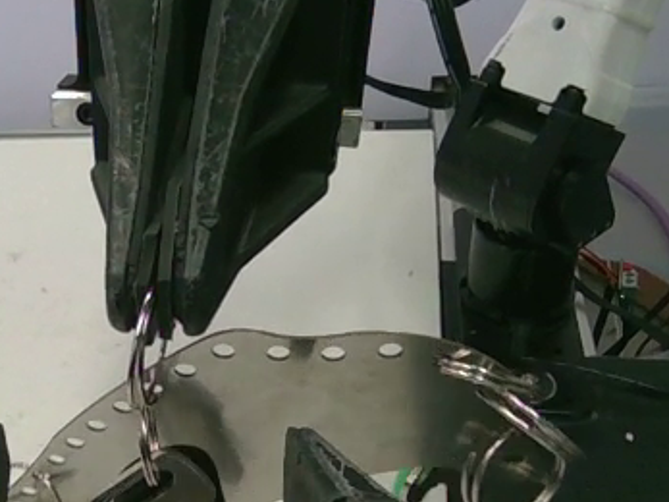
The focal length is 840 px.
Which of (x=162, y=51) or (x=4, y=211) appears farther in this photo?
(x=4, y=211)

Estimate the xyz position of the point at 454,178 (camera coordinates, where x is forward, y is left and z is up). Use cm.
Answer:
(48.6, -6.2, 3.8)

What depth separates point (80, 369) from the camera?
20.75 inches

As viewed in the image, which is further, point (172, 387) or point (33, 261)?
point (33, 261)

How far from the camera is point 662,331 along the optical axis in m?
0.544

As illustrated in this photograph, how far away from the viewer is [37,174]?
0.724 metres

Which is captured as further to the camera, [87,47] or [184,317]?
[87,47]

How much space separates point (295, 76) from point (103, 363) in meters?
0.392

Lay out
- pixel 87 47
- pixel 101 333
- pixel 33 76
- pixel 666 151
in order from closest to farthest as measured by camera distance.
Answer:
pixel 87 47 → pixel 101 333 → pixel 666 151 → pixel 33 76

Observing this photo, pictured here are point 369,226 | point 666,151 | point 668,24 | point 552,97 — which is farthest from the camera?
point 668,24

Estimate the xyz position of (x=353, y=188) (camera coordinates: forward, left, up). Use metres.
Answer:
(0.694, -0.012, 0.049)

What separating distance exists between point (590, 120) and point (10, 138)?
1.861 ft

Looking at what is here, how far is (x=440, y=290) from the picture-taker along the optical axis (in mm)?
590

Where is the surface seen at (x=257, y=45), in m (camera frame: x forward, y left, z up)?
(0.157, 0.015, 0.037)

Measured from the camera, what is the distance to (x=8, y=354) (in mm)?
539

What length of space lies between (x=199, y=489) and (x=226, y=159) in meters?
0.060

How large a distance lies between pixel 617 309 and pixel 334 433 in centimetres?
43.6

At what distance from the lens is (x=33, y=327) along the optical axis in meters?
0.561

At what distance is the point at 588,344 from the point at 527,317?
4.5 cm

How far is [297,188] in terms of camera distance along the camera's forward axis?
0.645 feet

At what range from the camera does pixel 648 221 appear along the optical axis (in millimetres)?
646

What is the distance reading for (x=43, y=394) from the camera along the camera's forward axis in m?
0.508

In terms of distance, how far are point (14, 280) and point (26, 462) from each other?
18.2cm
